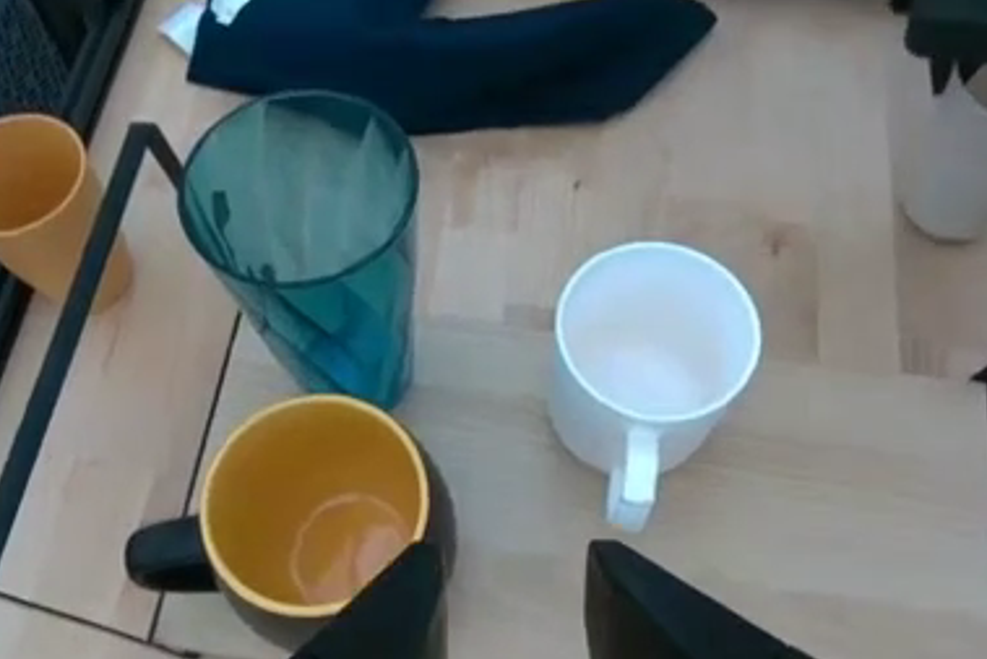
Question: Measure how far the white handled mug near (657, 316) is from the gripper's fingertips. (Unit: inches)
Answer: 11.1 inches.

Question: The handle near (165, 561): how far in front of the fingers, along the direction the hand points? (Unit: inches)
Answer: 7.9 inches.

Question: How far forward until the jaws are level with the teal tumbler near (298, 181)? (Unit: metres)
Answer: 0.286 metres.

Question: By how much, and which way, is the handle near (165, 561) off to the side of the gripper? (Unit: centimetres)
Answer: 12.1 centimetres left.

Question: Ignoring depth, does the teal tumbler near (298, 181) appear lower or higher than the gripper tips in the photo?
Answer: Higher.

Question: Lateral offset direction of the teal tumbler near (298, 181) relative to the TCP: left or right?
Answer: Left.

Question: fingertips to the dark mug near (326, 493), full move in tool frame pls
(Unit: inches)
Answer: 2.6 inches left / 4.3 inches down / 10.9 inches forward.

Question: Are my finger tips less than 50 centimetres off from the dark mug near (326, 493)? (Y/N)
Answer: Y.

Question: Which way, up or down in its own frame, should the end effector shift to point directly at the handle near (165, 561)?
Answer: Down.

